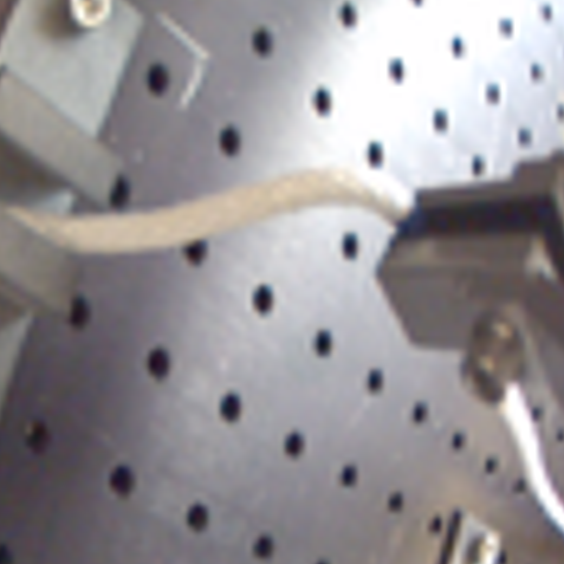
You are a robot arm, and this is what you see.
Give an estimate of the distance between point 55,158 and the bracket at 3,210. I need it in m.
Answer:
0.012 meters
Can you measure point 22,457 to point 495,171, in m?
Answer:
0.175 meters
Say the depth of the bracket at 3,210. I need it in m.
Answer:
0.112 meters
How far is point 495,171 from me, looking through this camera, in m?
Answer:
0.237 meters
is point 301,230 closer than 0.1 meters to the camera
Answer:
nope
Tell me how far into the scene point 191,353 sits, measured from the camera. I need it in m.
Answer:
0.165 meters
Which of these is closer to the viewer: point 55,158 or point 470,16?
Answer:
point 55,158
